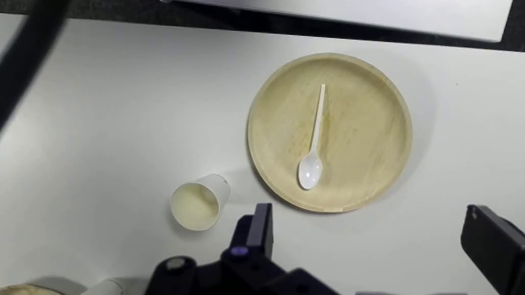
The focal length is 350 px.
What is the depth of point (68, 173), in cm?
63.5
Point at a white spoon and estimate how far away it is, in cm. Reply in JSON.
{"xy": [310, 171], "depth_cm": 56.1}
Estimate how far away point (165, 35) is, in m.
0.549
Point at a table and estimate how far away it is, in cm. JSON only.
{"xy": [113, 112], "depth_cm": 59.3}
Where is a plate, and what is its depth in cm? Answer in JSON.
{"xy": [369, 138], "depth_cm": 55.0}
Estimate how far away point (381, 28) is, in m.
0.512
